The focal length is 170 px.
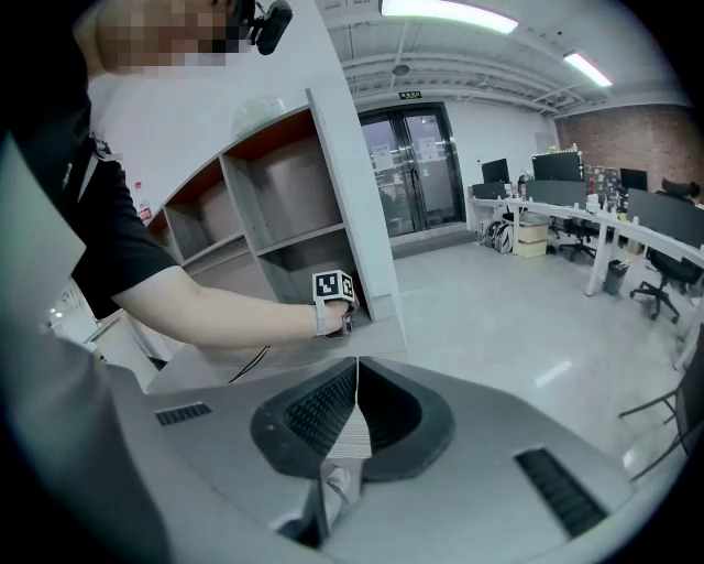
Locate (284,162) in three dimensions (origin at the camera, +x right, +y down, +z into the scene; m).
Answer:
(-0.211, -0.344, 0.413)

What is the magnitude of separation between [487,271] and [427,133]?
2533 mm

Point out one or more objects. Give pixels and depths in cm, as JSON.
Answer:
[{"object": "shelf", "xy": [275, 187], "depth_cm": 44.3}]

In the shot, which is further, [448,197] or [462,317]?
[448,197]

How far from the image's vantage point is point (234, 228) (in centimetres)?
50.0

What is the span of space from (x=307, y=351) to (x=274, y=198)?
0.47 metres

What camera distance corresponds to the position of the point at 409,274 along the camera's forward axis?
2.21 metres

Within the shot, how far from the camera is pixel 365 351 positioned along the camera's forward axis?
38.2 centimetres

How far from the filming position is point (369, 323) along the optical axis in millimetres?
470

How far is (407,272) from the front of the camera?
2287 millimetres

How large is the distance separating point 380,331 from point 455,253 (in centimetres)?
252.7

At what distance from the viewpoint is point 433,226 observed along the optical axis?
9.623 ft

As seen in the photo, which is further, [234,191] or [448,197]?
[448,197]

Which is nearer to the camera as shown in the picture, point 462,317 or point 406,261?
point 462,317

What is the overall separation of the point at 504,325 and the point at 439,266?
1.30 meters

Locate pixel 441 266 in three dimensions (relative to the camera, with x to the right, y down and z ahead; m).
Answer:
(1.207, -0.180, 2.189)

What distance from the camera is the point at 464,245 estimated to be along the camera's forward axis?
2590mm

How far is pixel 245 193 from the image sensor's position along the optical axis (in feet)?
1.26
